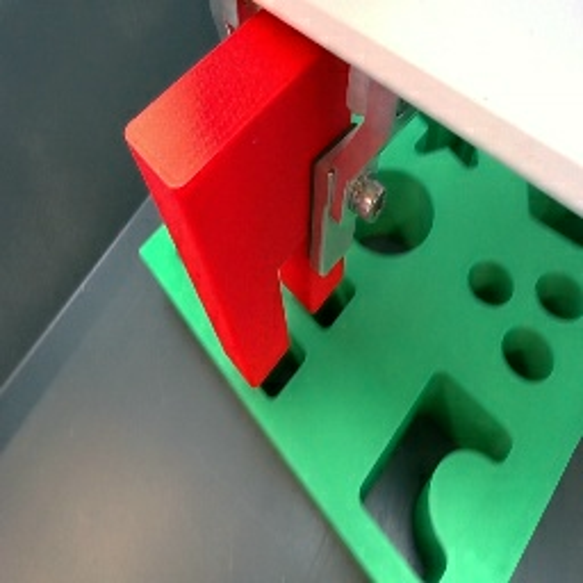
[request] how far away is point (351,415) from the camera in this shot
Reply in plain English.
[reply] That's 167 millimetres.
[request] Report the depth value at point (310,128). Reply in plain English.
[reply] Looks like 108 millimetres.
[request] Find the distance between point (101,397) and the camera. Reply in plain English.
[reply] 248 millimetres.
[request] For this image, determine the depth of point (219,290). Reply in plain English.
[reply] It's about 119 millimetres away.
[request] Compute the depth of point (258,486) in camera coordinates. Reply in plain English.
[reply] It's 208 millimetres away.
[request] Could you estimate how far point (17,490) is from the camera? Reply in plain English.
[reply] I'd say 229 millimetres.
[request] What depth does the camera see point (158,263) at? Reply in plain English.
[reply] Approximately 225 millimetres.
